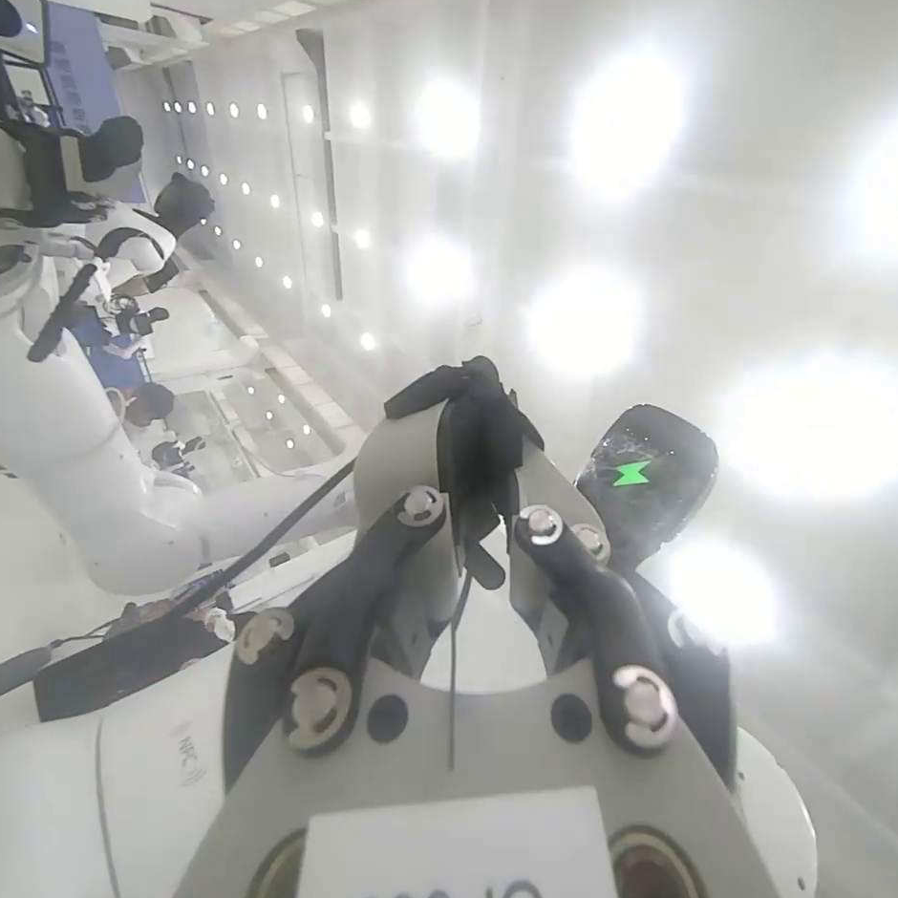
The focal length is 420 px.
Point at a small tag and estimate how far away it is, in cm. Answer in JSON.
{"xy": [528, 857], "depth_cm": 4.3}
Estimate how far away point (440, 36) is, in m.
4.25
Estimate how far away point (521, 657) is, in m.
0.32
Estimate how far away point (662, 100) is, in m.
3.35
